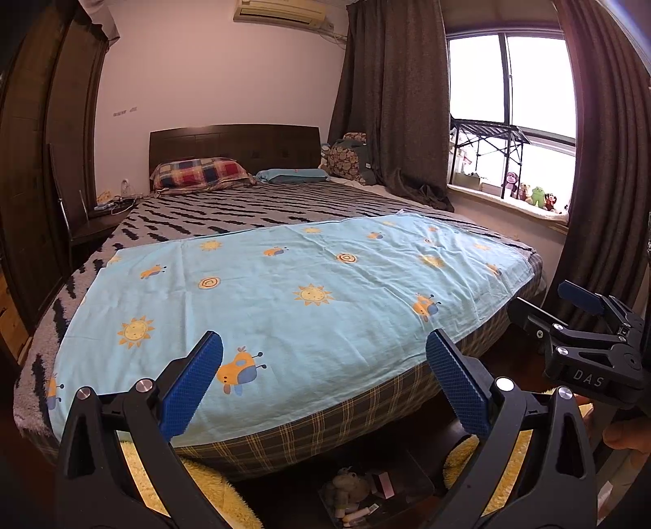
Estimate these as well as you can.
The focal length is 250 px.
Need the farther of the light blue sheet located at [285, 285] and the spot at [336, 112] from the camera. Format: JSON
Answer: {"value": "spot at [336, 112]"}
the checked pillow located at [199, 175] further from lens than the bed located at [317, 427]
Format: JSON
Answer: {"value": true}
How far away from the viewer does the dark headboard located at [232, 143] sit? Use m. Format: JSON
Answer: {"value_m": 1.762}
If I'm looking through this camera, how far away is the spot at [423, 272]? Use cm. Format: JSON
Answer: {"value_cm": 47.9}
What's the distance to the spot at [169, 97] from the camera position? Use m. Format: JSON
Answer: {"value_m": 1.378}
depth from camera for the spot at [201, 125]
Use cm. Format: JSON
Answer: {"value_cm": 161.1}
